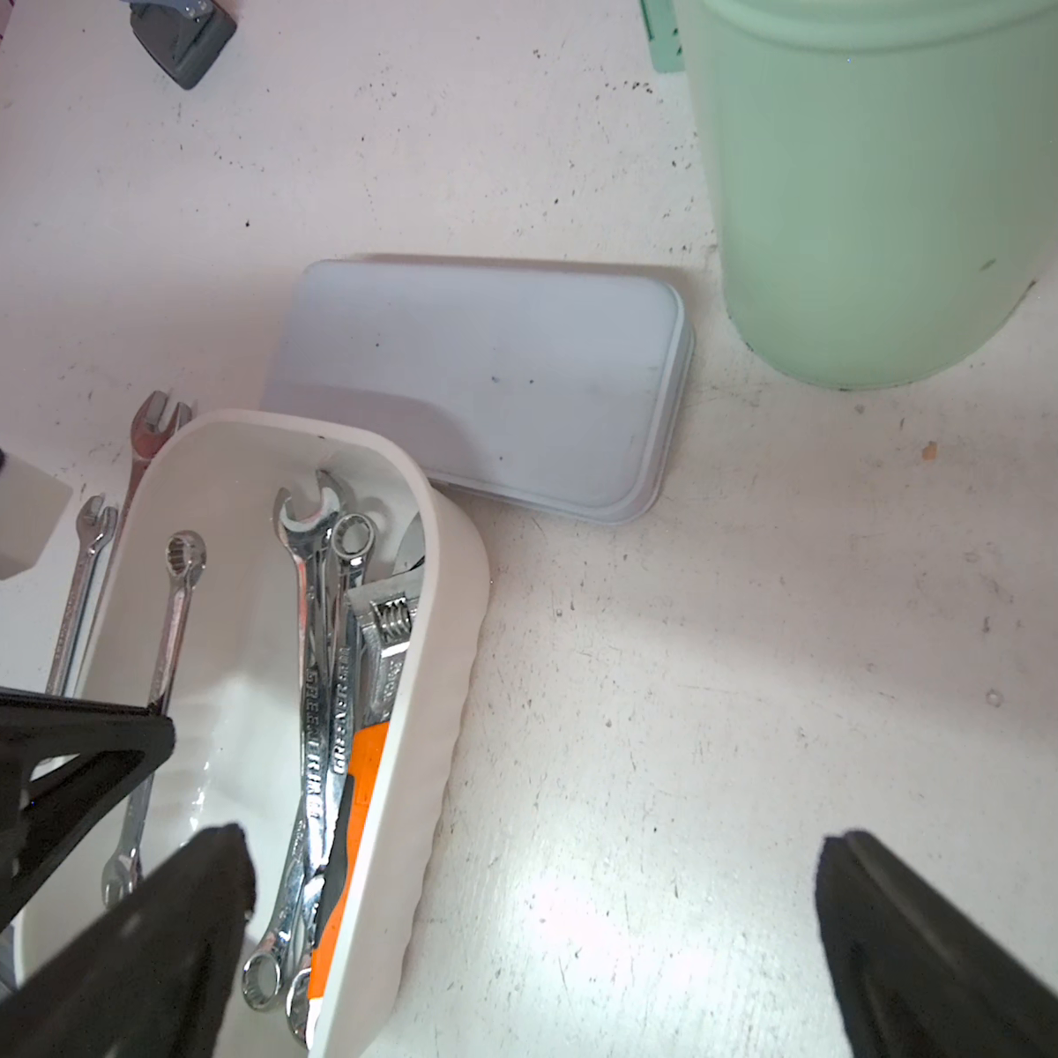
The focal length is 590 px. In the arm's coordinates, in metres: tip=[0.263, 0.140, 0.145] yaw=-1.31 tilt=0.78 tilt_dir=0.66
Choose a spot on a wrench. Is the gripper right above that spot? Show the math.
Wrench: pixel (189, 556)
Spot straight below the gripper: (689, 763)
Gap right in the image ≈ -0.231 m
Gap up in the image ≈ 0.081 m
Image right, in the arm's axes = (cos(yaw), sin(yaw)) = (cos(-1.31), sin(-1.31)) = (0.258, -0.966)
Image up, in the arm's axes = (-sin(yaw), cos(yaw)) = (0.966, 0.258)
Move = gap right × image right + gap up × image up = -0.231 × (0.258, -0.966) + 0.081 × (0.966, 0.258) = (0.019, 0.244) m
Target = tip + move = (0.263, 0.140) + (0.019, 0.244) = (0.282, 0.384) m
Length of the move = √(0.019² + 0.244²) = 0.245 m
Lined up (within 0.02 m)? 0.245 ≥ 0.02, so no
